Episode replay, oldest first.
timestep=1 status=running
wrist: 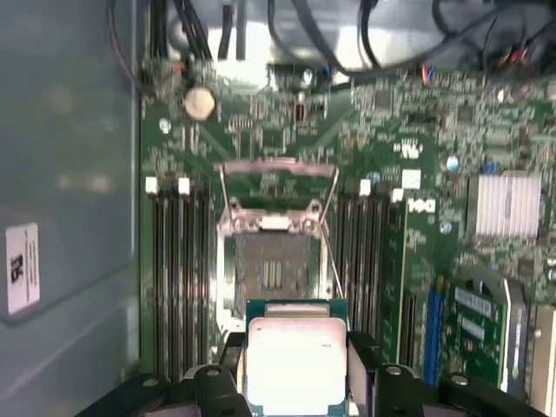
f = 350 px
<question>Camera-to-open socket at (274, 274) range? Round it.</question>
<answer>24 cm</answer>
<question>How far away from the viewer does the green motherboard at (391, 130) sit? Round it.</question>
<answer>24 cm</answer>
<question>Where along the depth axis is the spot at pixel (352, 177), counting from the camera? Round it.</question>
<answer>24 cm</answer>
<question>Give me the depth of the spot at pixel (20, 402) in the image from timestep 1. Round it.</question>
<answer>13 cm</answer>
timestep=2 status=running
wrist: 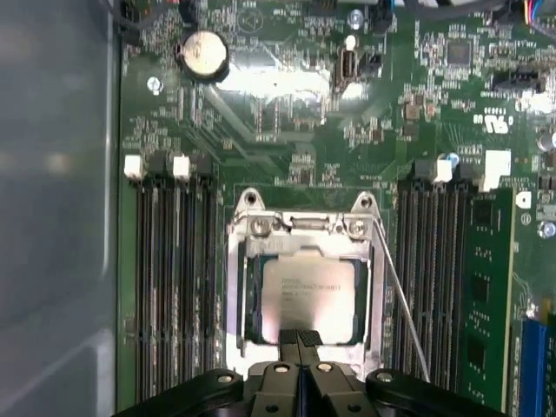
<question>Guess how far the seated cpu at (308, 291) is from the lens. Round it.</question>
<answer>16 cm</answer>
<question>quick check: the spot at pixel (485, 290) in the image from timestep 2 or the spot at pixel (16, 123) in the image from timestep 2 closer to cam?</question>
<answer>The spot at pixel (16, 123) in the image from timestep 2</answer>
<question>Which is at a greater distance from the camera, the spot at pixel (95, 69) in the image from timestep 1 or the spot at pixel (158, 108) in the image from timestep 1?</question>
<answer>The spot at pixel (158, 108) in the image from timestep 1</answer>
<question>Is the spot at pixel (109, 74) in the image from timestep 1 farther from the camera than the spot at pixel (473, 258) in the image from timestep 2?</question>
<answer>Yes</answer>
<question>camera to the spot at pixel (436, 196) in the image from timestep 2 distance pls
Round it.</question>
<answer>17 cm</answer>
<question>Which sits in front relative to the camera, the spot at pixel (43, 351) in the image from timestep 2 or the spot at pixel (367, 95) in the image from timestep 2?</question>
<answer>The spot at pixel (43, 351) in the image from timestep 2</answer>
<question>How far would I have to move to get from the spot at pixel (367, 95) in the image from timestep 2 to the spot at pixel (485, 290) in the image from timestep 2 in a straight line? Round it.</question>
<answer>11 cm</answer>
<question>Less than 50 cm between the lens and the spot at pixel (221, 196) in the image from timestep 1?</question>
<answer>Yes</answer>
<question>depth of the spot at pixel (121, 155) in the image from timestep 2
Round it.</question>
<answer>16 cm</answer>
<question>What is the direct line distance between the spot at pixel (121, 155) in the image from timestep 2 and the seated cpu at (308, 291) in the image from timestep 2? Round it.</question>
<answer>11 cm</answer>
